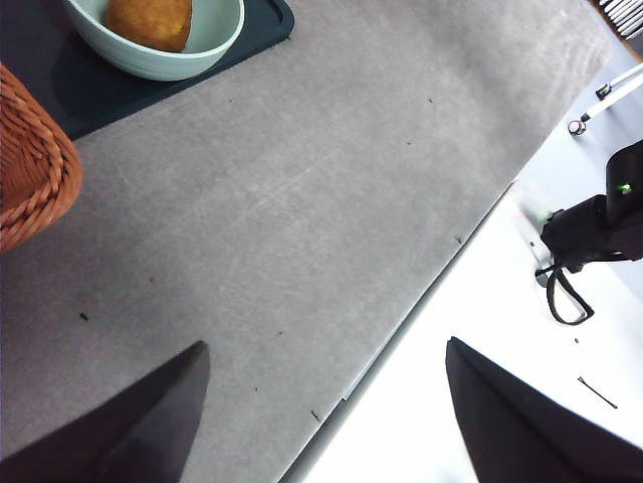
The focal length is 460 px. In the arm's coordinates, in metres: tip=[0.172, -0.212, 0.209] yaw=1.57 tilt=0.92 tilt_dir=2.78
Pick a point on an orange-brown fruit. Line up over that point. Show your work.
Orange-brown fruit: at (151, 21)
Going straight down, the gripper lands at: (200, 425)
Offset right in the image ≈ -0.074 m
Offset up in the image ≈ 0.244 m
Image right, in the arm's axes = (cos(yaw), sin(yaw)) = (cos(1.57), sin(1.57)) = (0.001, 1.000)
Image up, in the arm's axes = (-sin(yaw), cos(yaw)) = (-1.000, 0.001)
Move = offset right * image right + offset up * image up = -0.074 * (0.001, 1.000) + 0.244 * (-1.000, 0.001) = (-0.244, -0.074) m
New position = tip + move = (0.172, -0.212) + (-0.244, -0.074) = (-0.072, -0.286) m
Length of the move = sqrt((-0.244)^2 + (-0.074)^2) = 0.255 m
Lined up already (within 0.02 m)? 0.255 >= 0.02, so no
